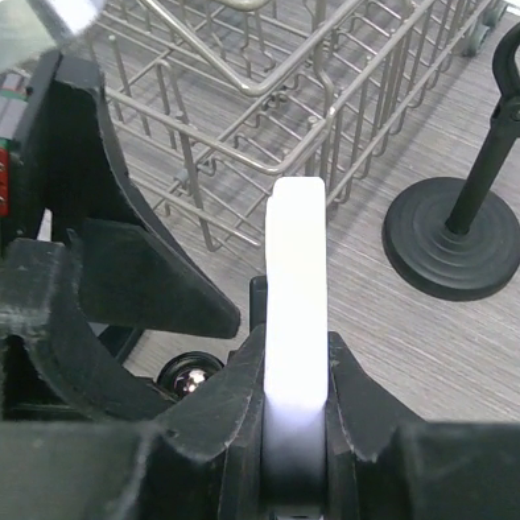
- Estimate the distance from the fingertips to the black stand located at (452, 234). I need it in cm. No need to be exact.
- The black stand located at (452, 234) is located 28 centimeters from the end effector's fingertips.
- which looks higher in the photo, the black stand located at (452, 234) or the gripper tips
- In the photo, the black stand located at (452, 234) appears higher than the gripper tips.
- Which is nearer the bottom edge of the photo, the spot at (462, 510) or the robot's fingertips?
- The spot at (462, 510) is closer to the bottom edge than the robot's fingertips.
